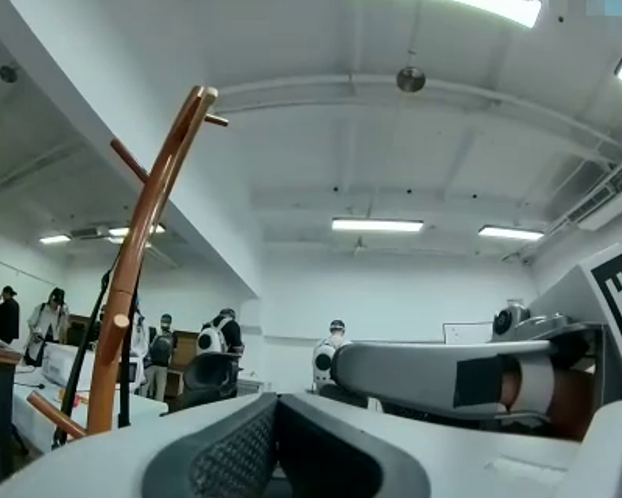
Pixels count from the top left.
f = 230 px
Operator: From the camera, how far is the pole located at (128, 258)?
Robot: Looks like 26.2 cm.
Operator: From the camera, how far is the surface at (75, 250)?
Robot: Looks like 443.5 cm.
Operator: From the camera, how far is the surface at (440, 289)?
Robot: Looks like 397.7 cm.
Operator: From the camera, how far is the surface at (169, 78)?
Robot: Looks like 138.7 cm.
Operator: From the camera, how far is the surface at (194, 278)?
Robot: Looks like 428.2 cm.
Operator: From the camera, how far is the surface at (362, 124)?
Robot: Looks like 247.7 cm.
